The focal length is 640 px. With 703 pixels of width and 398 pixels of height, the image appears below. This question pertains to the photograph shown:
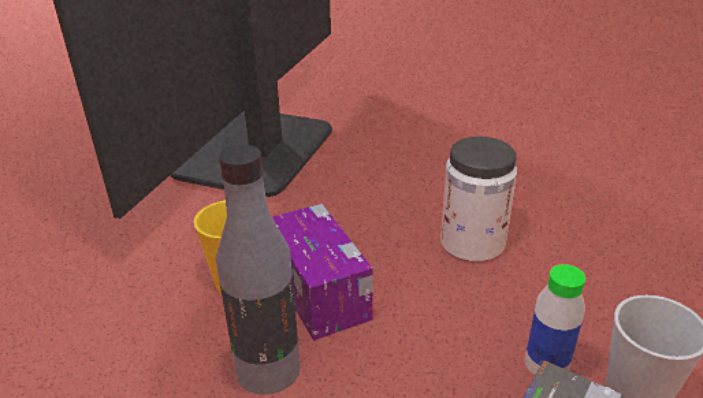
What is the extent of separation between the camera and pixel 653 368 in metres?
0.495

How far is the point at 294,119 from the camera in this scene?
1.019 meters

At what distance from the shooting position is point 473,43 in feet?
4.350

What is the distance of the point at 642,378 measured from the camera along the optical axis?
1.664 feet

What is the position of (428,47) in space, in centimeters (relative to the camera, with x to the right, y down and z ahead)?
(15.6, -30.6, 130.8)

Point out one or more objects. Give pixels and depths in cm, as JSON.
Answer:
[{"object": "bottle", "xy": [557, 319], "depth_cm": 54.5}, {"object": "monitor", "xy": [188, 30], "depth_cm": 73.7}, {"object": "jar", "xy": [478, 197], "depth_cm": 67.9}]

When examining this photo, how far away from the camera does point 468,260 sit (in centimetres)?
73.1

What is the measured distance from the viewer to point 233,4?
0.811 meters

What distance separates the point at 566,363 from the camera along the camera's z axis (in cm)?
57.7

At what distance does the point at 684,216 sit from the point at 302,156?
0.514 m

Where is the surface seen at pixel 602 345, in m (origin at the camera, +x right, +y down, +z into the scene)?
(0.248, 0.145, 0.620)

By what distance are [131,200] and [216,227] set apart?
0.092 m

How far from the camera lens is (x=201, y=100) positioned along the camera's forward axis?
787 millimetres
